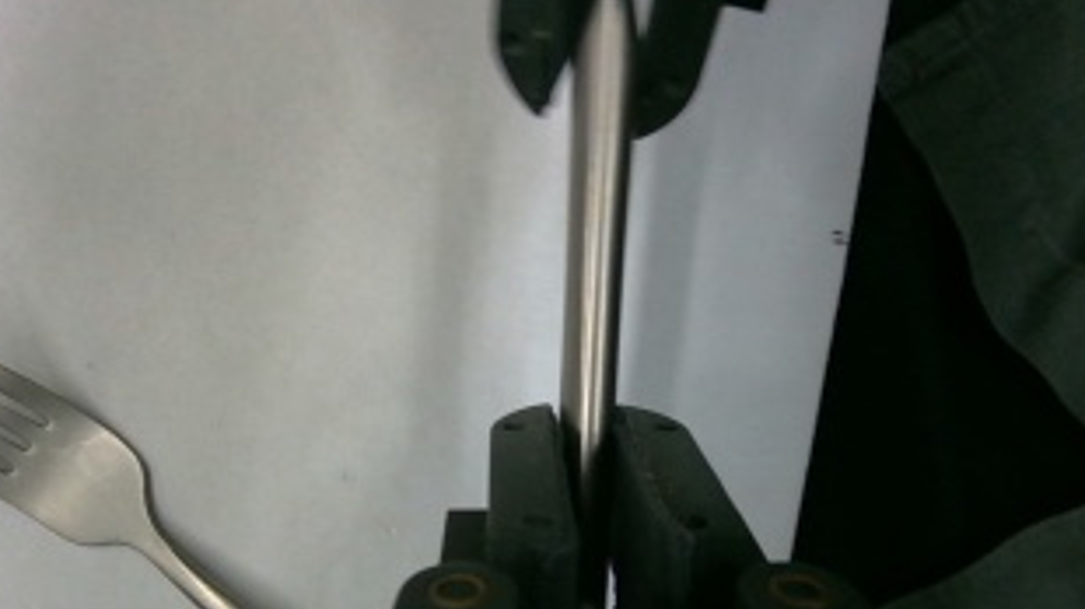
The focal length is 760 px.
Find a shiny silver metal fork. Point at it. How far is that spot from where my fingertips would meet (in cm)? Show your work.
Where the fingertips would meet: pixel (586, 467), depth ≈ 11.4 cm
Shiny silver metal fork: pixel (29, 449), depth ≈ 15.2 cm
Forward = object depth − fingertip depth = 15.2 − 11.4 = 3.8 cm
Right of the fingertips ≈ -10.8 cm
Down from the fingertips ≈ -0.1 cm
Straight-line distance = √(forward² + right² + down²) = √(3.8² + (-10.8)² + (-0.1)²) = 11.4 cm
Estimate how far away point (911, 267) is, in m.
0.200
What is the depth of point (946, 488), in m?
0.200
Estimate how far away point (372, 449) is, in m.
0.150
